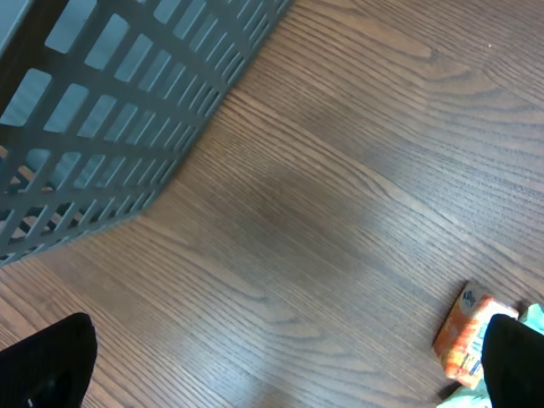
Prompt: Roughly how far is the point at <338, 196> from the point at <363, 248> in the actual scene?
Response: 5.6 centimeters.

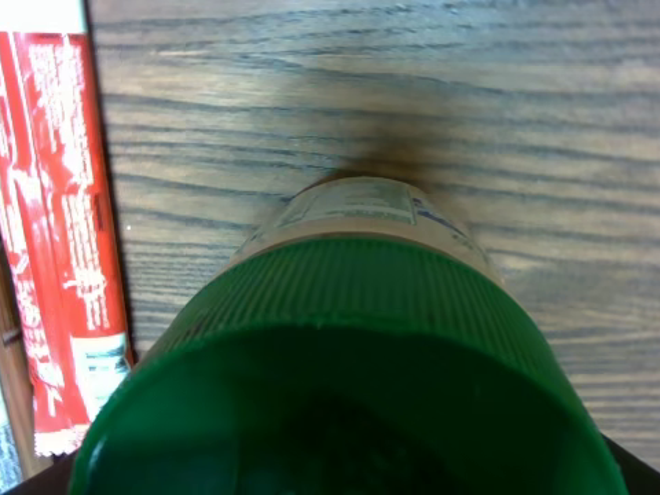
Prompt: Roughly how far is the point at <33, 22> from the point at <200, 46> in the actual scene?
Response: 3.9 centimeters.

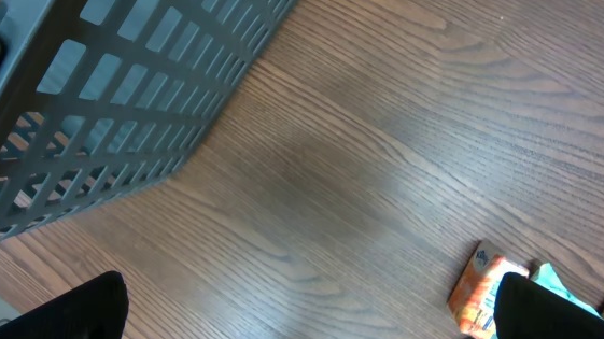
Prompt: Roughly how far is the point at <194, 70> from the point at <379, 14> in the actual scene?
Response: 20.0 centimeters.

